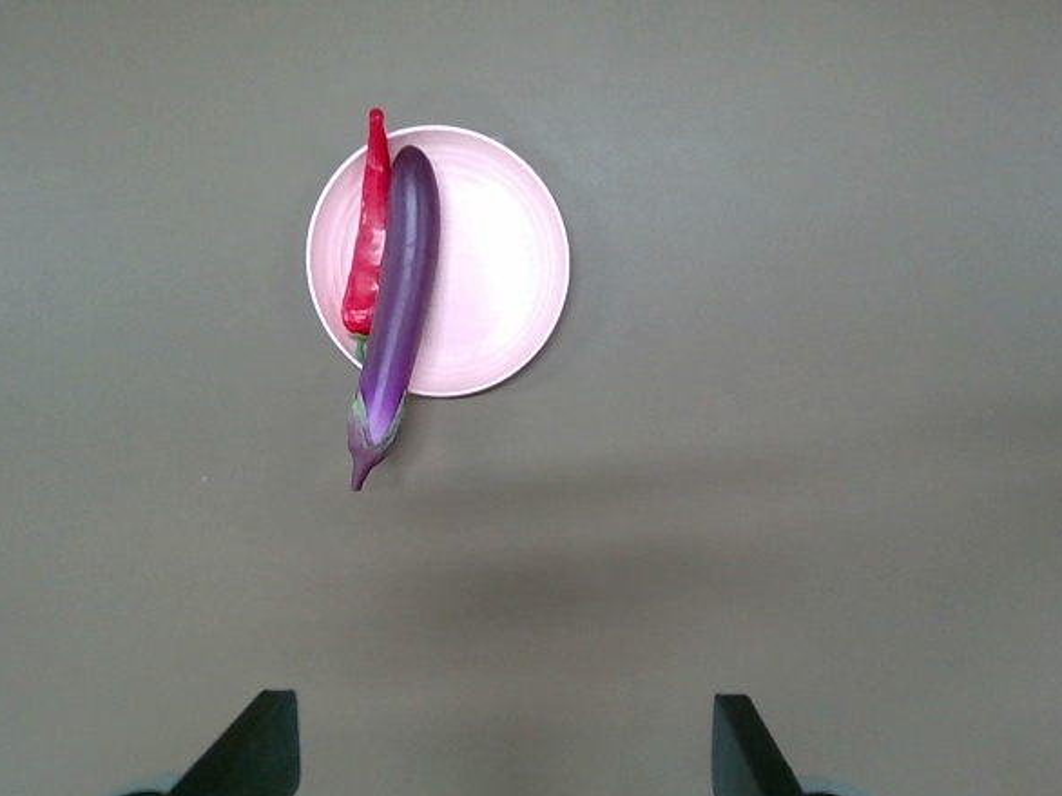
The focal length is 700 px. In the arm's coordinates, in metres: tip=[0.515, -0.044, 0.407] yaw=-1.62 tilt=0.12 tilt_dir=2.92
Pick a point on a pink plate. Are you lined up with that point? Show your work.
Pink plate: pixel (501, 281)
Going straight down, the gripper lands at: (550, 413)
Error right in the picture ~ -0.035 m
Error up in the picture ~ 0.104 m
Picture right, in the arm's axes = (cos(yaw), sin(yaw)) = (cos(-1.62), sin(-1.62)) = (-0.049, -0.999)
Picture up, in the arm's axes = (-sin(yaw), cos(yaw)) = (0.999, -0.049)
Move = error right * picture right + error up * picture up = -0.035 * (-0.049, -0.999) + 0.104 * (0.999, -0.049) = (0.106, 0.030) m
Goal = tip + move = (0.515, -0.044) + (0.106, 0.030) = (0.621, -0.014) m
Distance to move = sqrt(0.106**2 + 0.030**2) = 0.110 m
Lined up (within 0.02 m)? 0.110 >= 0.02, so no
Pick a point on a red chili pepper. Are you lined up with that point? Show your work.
Red chili pepper: pixel (359, 298)
Going straight down, the gripper lands at: (550, 413)
Error right in the picture ~ -0.140 m
Error up in the picture ~ 0.094 m
Picture right, in the arm's axes = (cos(yaw), sin(yaw)) = (cos(-1.62), sin(-1.62)) = (-0.049, -0.999)
Picture up, in the arm's axes = (-sin(yaw), cos(yaw)) = (0.999, -0.049)
Move = error right * picture right + error up * picture up = -0.140 * (-0.049, -0.999) + 0.094 * (0.999, -0.049) = (0.101, 0.135) m
Goal = tip + move = (0.515, -0.044) + (0.101, 0.135) = (0.616, 0.091) m
Distance to move = sqrt(0.101**2 + 0.135**2) = 0.169 m
Lined up (within 0.02 m)? 0.169 >= 0.02, so no
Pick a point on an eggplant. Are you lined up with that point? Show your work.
Eggplant: pixel (412, 218)
Going straight down, the gripper lands at: (550, 413)
Error right in the picture ~ -0.093 m
Error up in the picture ~ 0.150 m
Picture right, in the arm's axes = (cos(yaw), sin(yaw)) = (cos(-1.62), sin(-1.62)) = (-0.049, -0.999)
Picture up, in the arm's axes = (-sin(yaw), cos(yaw)) = (0.999, -0.049)
Move = error right * picture right + error up * picture up = -0.093 * (-0.049, -0.999) + 0.150 * (0.999, -0.049) = (0.154, 0.086) m
Goal = tip + move = (0.515, -0.044) + (0.154, 0.086) = (0.669, 0.042) m
Distance to move = sqrt(0.154**2 + 0.086**2) = 0.176 m
Lined up (within 0.02 m)? 0.176 >= 0.02, so no
